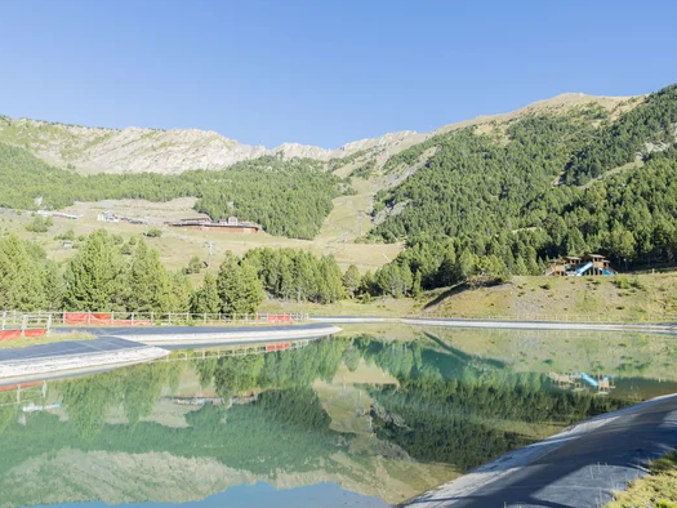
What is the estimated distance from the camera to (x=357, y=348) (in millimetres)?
50630

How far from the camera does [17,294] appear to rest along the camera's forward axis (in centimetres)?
5844

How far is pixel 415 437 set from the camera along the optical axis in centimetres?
1776

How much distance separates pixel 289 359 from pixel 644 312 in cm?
6560

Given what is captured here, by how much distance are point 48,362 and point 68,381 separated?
9.43 ft

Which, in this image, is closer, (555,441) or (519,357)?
(555,441)

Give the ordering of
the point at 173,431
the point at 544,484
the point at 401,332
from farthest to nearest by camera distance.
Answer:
1. the point at 401,332
2. the point at 173,431
3. the point at 544,484

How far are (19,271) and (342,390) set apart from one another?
52736mm

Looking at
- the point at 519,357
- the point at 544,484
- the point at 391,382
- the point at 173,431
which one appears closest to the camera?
the point at 544,484

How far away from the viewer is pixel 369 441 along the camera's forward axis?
17.5 meters

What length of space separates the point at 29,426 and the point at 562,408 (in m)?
21.3

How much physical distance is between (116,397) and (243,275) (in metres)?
52.5

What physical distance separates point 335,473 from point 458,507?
17.6 feet

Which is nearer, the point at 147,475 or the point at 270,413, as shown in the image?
the point at 147,475

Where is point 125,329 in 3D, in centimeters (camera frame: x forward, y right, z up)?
(4536, -1947, -692)

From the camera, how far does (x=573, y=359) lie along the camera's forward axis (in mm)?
40168

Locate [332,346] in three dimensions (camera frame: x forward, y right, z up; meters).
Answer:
(52.15, -0.69, -9.70)

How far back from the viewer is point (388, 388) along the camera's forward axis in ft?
93.8

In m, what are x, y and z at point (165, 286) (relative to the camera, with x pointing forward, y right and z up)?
(65.28, -22.75, -4.35)

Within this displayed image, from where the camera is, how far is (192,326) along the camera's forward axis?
53995 mm

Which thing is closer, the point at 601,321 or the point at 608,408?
the point at 608,408

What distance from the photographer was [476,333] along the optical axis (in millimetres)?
69388

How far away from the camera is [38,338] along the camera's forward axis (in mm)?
33010
